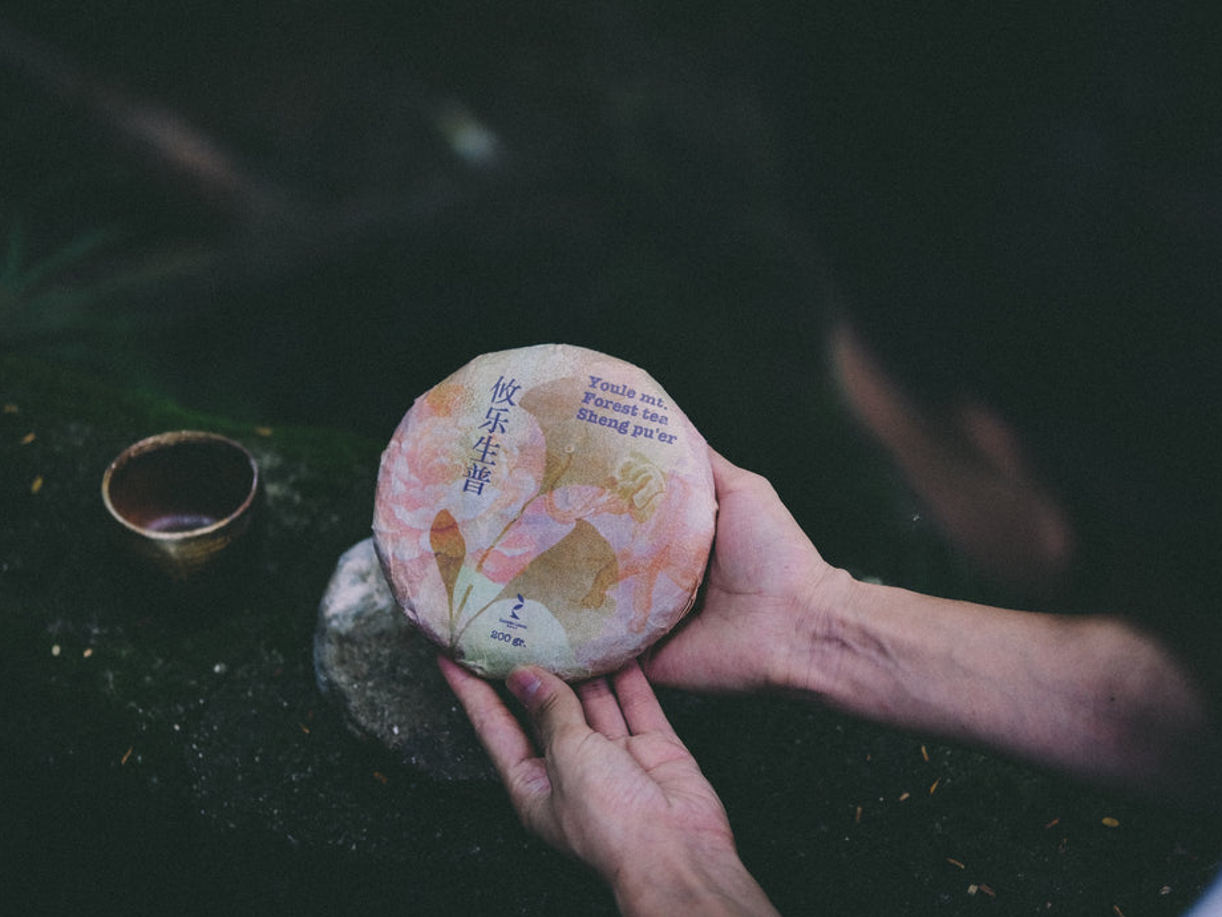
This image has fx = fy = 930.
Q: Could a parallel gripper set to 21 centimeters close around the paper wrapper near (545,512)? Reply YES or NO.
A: YES
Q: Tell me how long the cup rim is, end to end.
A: Estimated 7.9 centimeters.
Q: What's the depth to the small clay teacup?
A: Maybe 49.3 centimeters.
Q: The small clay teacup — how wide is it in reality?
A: It's about 8.0 centimeters across.
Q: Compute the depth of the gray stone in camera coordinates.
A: 46.3 centimeters, roughly.
